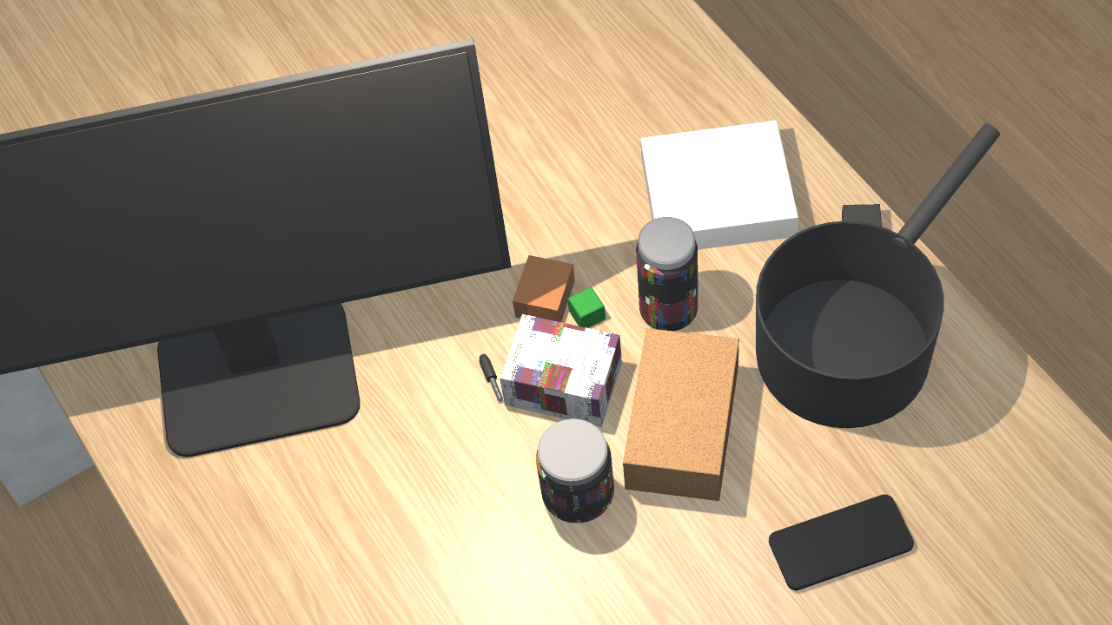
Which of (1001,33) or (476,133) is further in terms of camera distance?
(1001,33)

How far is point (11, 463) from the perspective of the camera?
2.959 m

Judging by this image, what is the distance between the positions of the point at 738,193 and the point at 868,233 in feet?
0.595

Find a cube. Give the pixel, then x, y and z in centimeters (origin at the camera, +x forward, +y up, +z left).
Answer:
(586, 308), at (207.8, 0.4, -3.5)

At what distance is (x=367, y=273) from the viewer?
1960 mm

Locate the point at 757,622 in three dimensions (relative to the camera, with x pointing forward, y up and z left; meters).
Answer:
(1.900, -0.322, -0.209)

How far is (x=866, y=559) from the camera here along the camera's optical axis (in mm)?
1920

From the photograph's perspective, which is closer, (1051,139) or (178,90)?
(178,90)

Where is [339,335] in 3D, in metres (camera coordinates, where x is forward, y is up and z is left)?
(2.107, -0.026, 0.249)

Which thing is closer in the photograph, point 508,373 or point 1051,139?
point 508,373

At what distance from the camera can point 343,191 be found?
1830 millimetres

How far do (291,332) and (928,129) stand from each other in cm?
161.3

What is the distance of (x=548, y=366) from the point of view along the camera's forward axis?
2.005 meters

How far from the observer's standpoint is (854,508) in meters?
1.951

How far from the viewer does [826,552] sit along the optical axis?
192.7 cm

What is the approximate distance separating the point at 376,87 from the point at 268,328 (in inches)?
17.23

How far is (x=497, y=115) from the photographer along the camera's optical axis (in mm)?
2271

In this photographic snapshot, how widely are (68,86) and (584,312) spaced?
76.5 cm
